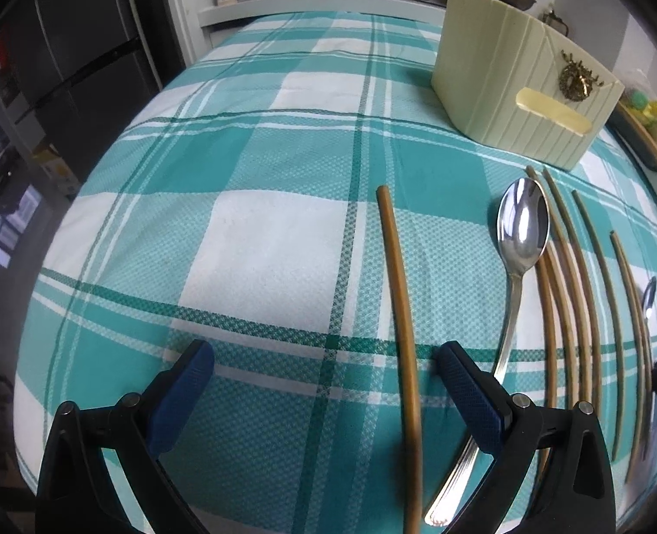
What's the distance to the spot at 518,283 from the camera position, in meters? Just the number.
0.124
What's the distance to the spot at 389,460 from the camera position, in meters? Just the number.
0.089
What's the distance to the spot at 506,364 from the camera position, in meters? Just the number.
0.105
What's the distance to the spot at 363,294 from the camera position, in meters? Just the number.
0.123
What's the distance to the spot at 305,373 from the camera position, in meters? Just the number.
0.107
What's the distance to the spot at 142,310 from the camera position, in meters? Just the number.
0.117
